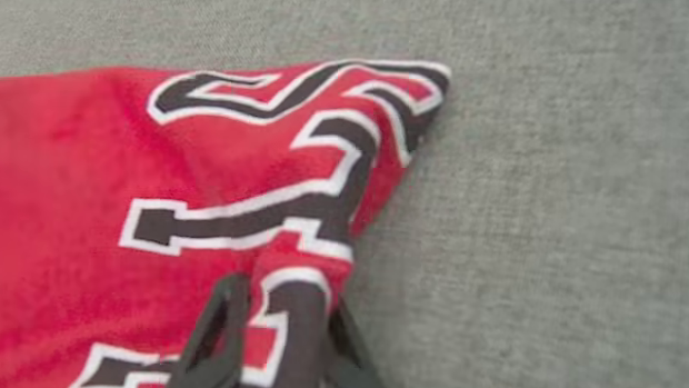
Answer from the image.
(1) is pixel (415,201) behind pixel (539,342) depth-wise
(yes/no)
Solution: yes
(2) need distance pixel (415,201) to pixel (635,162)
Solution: ~3.6 centimetres
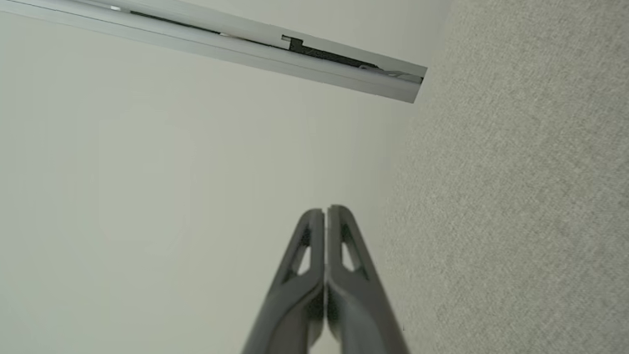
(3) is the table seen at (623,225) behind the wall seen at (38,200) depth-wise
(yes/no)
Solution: no
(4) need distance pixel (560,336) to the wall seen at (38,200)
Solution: ~85.0 centimetres
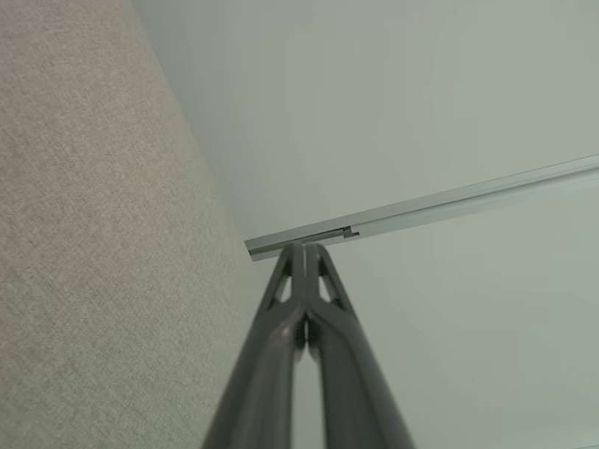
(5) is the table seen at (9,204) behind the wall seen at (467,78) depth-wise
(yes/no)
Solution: no
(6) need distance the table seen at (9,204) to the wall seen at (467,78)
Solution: ~66.5 centimetres
